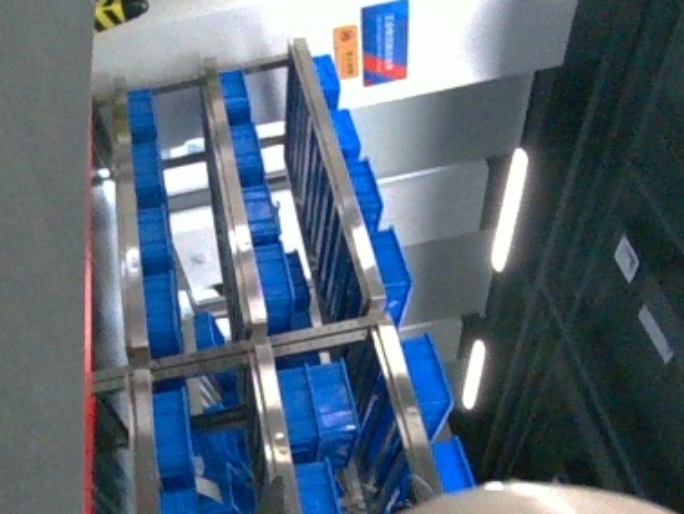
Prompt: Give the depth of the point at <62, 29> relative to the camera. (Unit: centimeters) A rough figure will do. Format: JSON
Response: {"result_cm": 95}

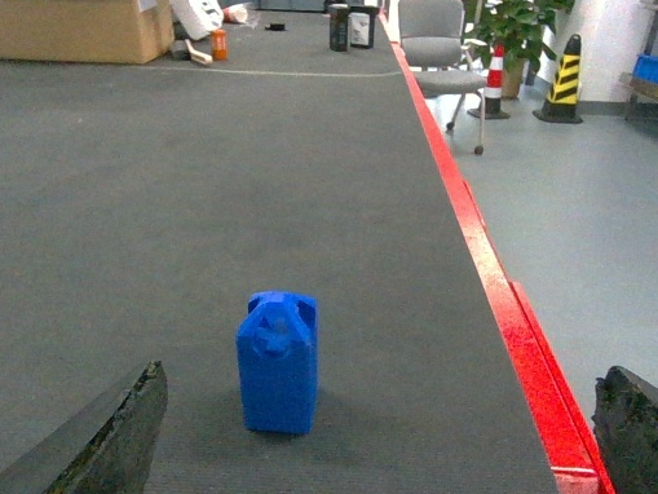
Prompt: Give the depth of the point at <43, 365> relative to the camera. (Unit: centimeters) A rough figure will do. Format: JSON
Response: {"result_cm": 40}

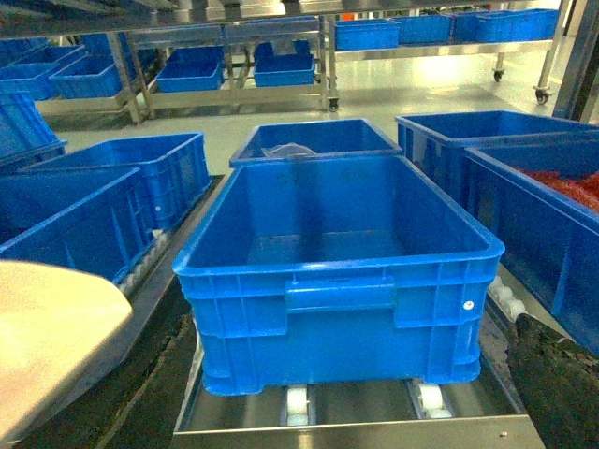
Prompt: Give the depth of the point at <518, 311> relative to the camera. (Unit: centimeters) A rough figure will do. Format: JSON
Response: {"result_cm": 54}

